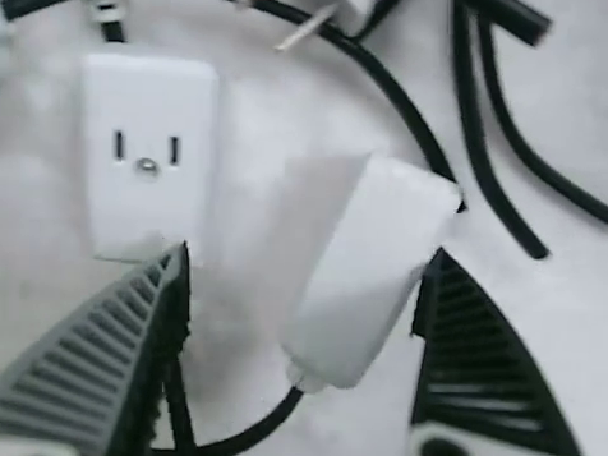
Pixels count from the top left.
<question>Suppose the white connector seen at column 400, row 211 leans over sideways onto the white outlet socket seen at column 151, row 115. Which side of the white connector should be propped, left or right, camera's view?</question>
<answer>left</answer>
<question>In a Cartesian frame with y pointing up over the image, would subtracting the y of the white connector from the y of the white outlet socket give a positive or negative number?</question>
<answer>positive</answer>
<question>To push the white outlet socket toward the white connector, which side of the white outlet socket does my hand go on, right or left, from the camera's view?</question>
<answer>left</answer>
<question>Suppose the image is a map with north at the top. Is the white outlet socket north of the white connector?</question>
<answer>yes</answer>
